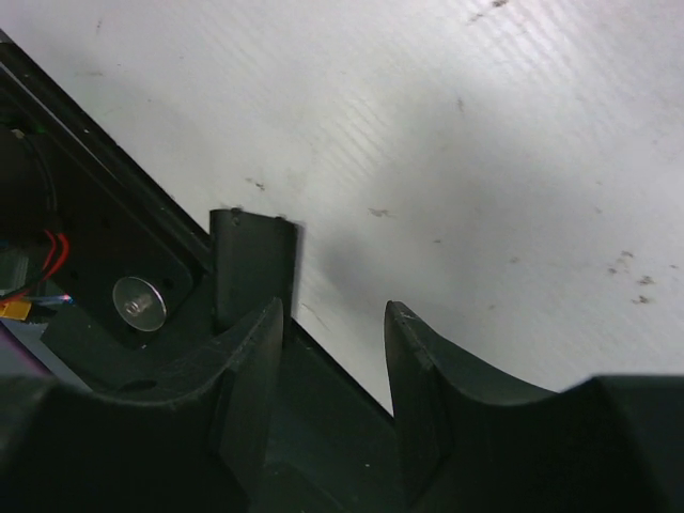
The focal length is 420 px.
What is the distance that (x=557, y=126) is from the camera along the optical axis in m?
0.139

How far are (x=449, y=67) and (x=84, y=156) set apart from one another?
0.161 meters

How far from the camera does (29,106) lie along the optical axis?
187mm

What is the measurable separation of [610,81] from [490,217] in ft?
0.183

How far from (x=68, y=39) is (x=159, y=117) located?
0.050 m

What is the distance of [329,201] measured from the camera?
0.558 feet

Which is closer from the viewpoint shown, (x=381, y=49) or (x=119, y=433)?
(x=119, y=433)

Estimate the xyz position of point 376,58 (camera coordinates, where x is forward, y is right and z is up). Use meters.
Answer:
(0.146, 0.013, 0.069)

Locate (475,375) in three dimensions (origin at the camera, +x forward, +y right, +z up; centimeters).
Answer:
(8.0, 2.6, -2.3)

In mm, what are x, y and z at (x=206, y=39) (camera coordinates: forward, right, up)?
(160, -51, 83)

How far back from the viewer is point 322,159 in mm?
165

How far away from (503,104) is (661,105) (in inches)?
1.81

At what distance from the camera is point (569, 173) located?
14.3cm

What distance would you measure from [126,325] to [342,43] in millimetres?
171

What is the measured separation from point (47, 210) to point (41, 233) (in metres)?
0.013

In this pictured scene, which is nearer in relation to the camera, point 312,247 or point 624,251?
point 624,251

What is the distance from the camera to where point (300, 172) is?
0.169 m

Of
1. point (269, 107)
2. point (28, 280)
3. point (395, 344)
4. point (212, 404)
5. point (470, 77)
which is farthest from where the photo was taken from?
point (28, 280)

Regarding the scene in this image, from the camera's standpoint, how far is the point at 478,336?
173mm

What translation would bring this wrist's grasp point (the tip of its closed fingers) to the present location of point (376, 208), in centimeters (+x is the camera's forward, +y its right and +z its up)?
(1.7, 1.7, 3.7)

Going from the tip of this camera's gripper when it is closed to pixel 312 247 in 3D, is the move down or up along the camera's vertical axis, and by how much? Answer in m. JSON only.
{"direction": "up", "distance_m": 0.022}

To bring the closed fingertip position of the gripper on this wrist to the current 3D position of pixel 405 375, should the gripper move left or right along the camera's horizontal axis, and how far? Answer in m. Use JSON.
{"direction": "right", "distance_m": 0.019}

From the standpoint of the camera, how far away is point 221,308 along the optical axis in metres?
0.200

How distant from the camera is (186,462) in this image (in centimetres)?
5.8

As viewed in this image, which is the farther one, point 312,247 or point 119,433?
point 312,247

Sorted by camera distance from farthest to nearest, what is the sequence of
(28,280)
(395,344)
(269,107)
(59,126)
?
(28,280), (59,126), (269,107), (395,344)

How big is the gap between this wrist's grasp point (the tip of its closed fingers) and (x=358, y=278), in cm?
3.3
